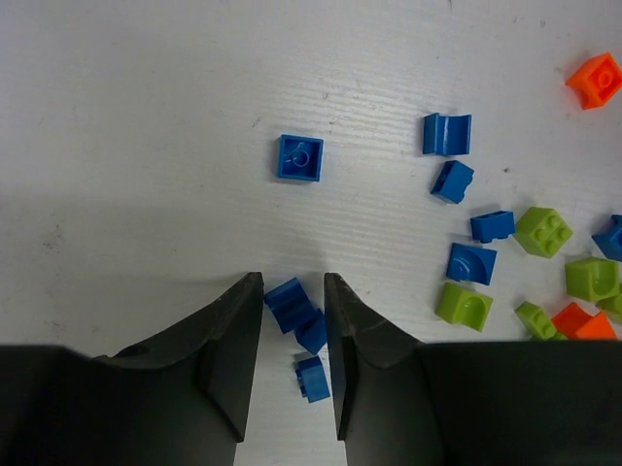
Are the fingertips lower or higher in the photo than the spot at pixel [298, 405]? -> In the photo, the fingertips appear higher than the spot at pixel [298, 405].
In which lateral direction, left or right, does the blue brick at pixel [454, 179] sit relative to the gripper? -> I'm going with right.
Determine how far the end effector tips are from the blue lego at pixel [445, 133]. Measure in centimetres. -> Roughly 8.4 centimetres.
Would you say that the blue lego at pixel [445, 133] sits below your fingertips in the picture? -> No.
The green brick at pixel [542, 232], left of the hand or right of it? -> Right, no doubt.
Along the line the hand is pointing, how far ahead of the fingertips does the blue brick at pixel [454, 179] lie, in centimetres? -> Roughly 3.5 centimetres ahead of the tips.
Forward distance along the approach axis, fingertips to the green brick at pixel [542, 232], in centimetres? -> Approximately 2.0 centimetres.
